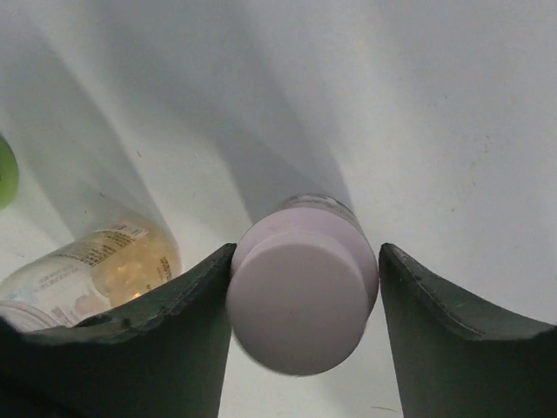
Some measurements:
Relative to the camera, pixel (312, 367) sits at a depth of 10.6 centimetres.
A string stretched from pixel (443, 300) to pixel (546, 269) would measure 13.0 centimetres.
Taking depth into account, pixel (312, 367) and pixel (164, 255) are 11.2 centimetres apart.
